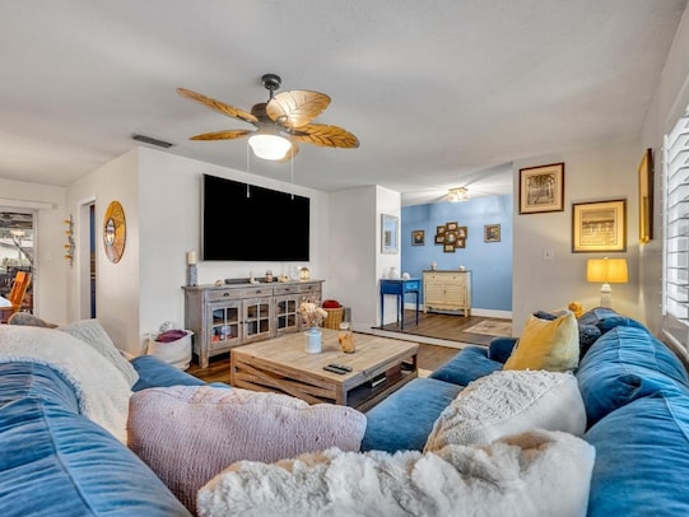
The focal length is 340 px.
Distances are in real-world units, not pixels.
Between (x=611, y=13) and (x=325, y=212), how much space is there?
14.1 ft

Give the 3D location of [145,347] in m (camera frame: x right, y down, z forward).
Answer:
(-2.01, 0.89, 3.31)

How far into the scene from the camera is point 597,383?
0.96m

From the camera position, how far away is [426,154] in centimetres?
362

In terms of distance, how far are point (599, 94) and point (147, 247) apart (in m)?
4.03

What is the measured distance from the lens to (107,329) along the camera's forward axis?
12.5 feet

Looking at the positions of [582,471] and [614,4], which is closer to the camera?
[582,471]

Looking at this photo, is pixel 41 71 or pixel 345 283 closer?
pixel 41 71

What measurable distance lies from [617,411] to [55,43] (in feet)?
9.01

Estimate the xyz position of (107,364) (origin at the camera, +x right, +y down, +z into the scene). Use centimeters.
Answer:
(-97, 44, 134)

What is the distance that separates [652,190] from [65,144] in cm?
482

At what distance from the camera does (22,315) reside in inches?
65.6

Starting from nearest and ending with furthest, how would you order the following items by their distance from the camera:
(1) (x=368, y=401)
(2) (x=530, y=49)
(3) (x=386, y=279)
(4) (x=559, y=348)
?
1. (4) (x=559, y=348)
2. (2) (x=530, y=49)
3. (1) (x=368, y=401)
4. (3) (x=386, y=279)

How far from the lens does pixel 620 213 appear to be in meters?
3.25

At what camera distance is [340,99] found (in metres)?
2.37

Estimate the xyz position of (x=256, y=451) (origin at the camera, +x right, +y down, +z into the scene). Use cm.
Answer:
(-17, 38, 65)

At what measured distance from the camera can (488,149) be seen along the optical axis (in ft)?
11.3

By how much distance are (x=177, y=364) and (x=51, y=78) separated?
8.33 ft

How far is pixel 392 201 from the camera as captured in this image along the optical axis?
553 centimetres

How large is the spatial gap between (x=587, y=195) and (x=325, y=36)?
307cm

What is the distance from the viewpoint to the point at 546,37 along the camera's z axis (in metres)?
1.74

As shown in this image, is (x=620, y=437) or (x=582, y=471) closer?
(x=582, y=471)

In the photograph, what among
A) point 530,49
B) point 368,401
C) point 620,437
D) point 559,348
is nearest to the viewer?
point 620,437
